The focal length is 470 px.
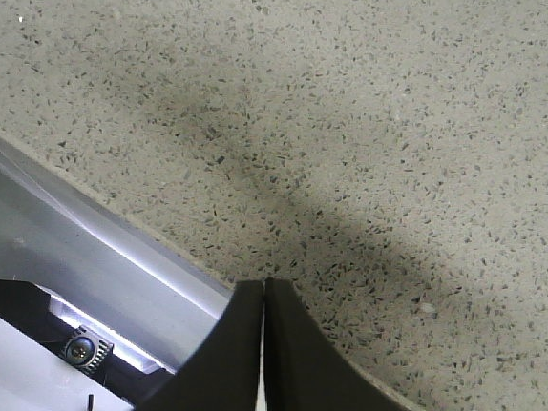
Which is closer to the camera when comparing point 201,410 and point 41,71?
point 201,410

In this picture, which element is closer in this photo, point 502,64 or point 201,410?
point 201,410

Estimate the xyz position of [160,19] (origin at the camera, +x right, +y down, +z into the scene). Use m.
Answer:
(-0.053, -0.087, 0.219)

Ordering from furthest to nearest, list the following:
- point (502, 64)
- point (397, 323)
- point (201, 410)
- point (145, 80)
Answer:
point (502, 64) → point (145, 80) → point (397, 323) → point (201, 410)

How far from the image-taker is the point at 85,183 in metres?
0.191

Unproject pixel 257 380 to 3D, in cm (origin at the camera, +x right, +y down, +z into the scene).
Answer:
(-0.3, 3.0, 8.0)

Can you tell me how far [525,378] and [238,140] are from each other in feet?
0.487

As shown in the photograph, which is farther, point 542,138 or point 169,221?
point 542,138

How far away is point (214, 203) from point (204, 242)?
17 millimetres

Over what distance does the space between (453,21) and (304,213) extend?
0.127 meters

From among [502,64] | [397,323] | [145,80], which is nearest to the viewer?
[397,323]

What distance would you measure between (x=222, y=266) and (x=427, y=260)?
0.274 feet

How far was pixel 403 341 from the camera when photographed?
0.607 ft

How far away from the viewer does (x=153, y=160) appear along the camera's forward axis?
0.197 m

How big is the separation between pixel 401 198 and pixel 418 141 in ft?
0.097

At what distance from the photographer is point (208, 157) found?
200mm

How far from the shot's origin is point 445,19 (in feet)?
0.773

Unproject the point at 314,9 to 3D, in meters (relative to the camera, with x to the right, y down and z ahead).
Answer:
(0.020, -0.096, 0.230)

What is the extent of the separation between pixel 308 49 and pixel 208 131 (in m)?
0.064

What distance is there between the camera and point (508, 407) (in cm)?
18.2

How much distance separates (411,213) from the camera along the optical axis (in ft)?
0.660

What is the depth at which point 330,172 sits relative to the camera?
8.00 inches

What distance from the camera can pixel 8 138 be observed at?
0.639 ft
